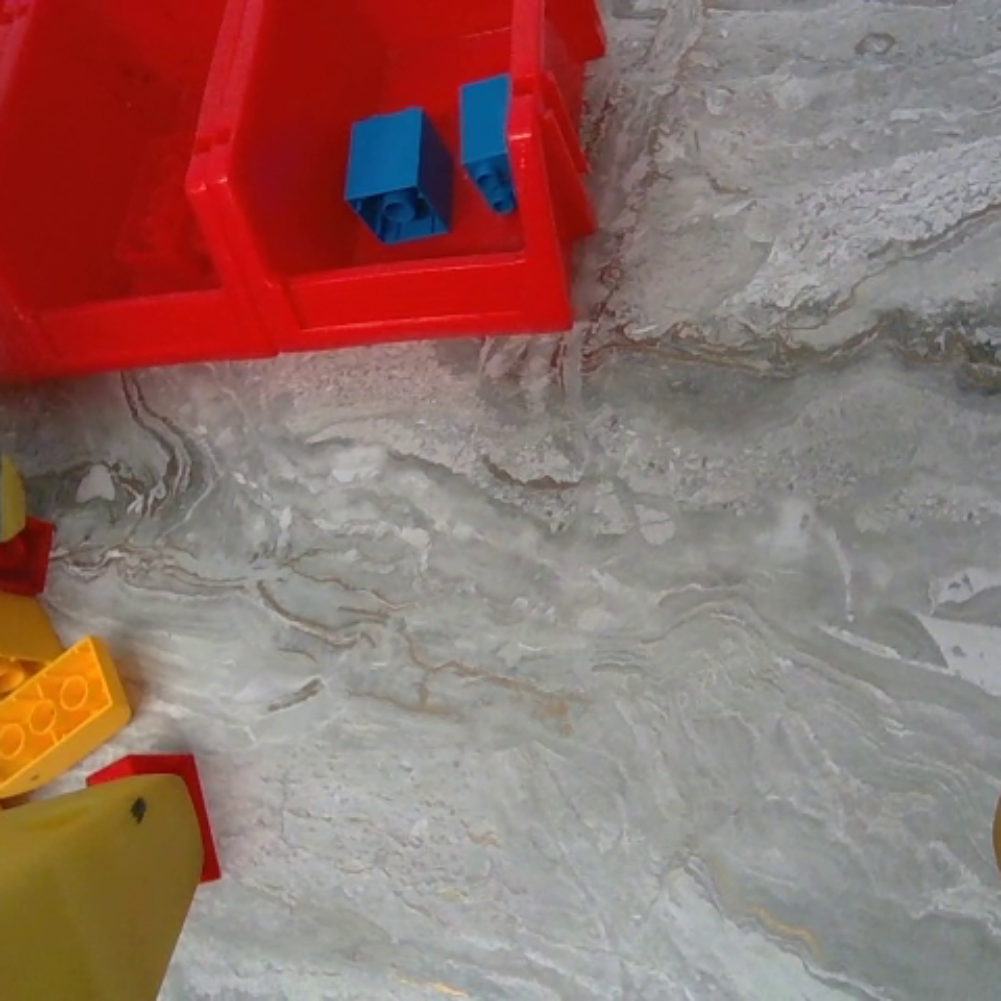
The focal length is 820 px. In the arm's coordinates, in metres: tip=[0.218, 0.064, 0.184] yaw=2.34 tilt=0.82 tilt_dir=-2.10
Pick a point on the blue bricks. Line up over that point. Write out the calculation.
Blue bricks: pixel (395, 178)
Where the gripper would land: (756, 790)
Gap right in the picture: about -0.114 m
Gap up in the picture: about 0.227 m
Picture right, in the arm's axes = (cos(yaw), sin(yaw)) = (cos(2.34), sin(2.34)) = (-0.696, 0.718)
Picture up, in the arm's axes = (-sin(yaw), cos(yaw)) = (-0.718, -0.696)
Move = gap right * picture right + gap up * picture up = -0.114 * (-0.696, 0.718) + 0.227 * (-0.718, -0.696) = (-0.084, -0.240) m
New position = tip + move = (0.218, 0.064) + (-0.084, -0.240) = (0.134, -0.176) m
Distance to move = sqrt((-0.084)^2 + (-0.240)^2) = 0.254 m
Lined up to begin with (within 0.02 m)? 0.254 >= 0.02, so no
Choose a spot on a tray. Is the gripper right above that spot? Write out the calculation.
Tray: pixel (399, 293)
Where the gripper would land: (756, 790)
Gap right in the picture: about -0.105 m
Gap up in the picture: about 0.170 m
Picture right, in the arm's axes = (cos(yaw), sin(yaw)) = (cos(2.34), sin(2.34)) = (-0.696, 0.718)
Picture up, in the arm's axes = (-sin(yaw), cos(yaw)) = (-0.718, -0.696)
Move = gap right * picture right + gap up * picture up = -0.105 * (-0.696, 0.718) + 0.170 * (-0.718, -0.696) = (-0.049, -0.194) m
New position = tip + move = (0.218, 0.064) + (-0.049, -0.194) = (0.169, -0.130) m
Distance to move = sqrt((-0.049)^2 + (-0.194)^2) = 0.200 m
Lined up (within 0.02 m)? 0.200 >= 0.02, so no
